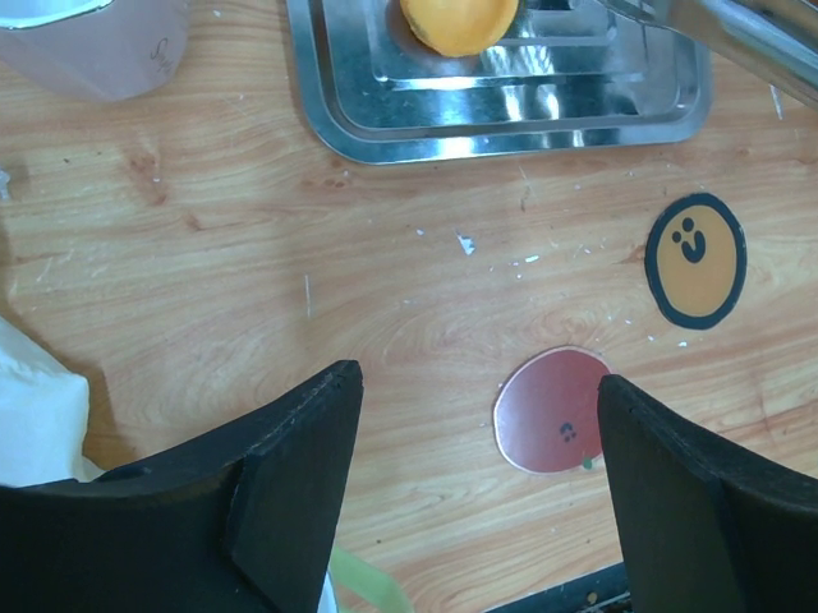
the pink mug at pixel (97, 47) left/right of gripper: Left.
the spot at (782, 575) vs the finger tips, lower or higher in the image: Lower.
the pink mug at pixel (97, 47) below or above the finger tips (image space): Above.
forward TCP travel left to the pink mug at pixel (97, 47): 105 millimetres.
